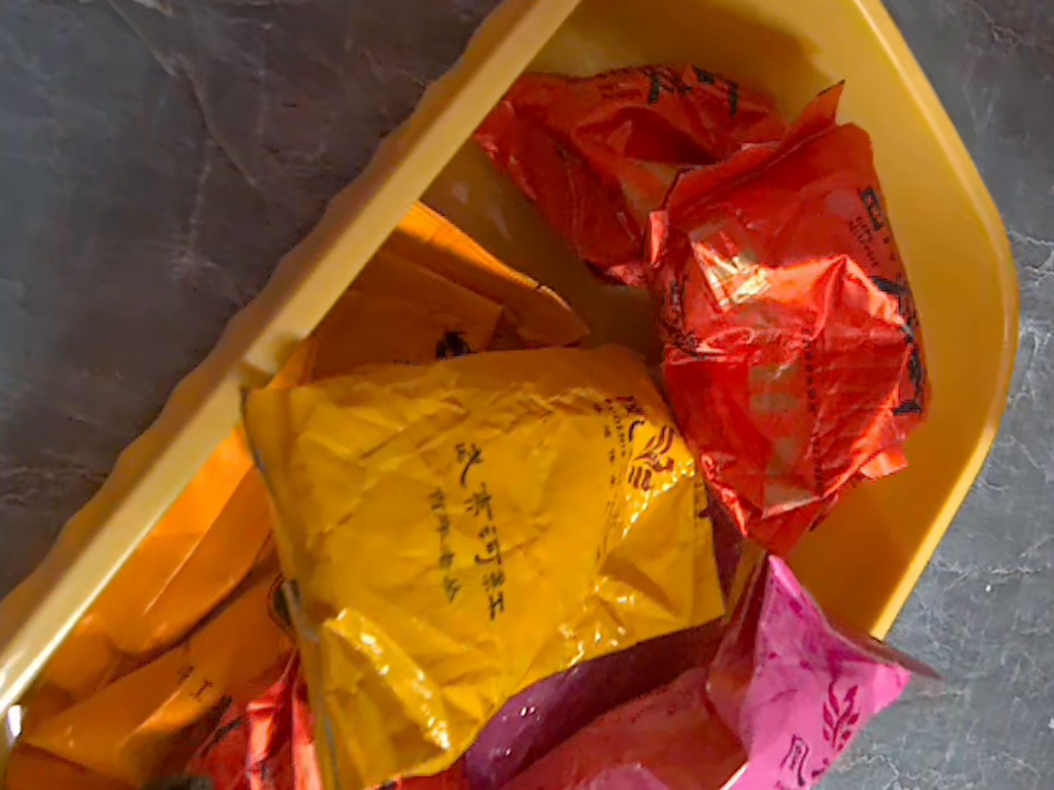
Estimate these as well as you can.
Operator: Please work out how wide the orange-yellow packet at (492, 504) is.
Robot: 2.0 in
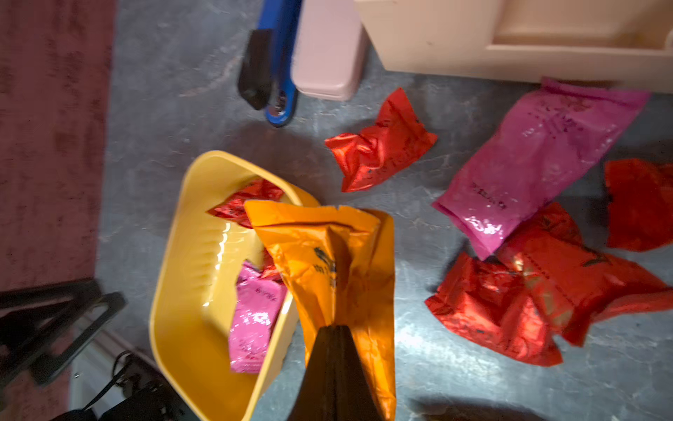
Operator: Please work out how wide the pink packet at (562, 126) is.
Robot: 2.5 in
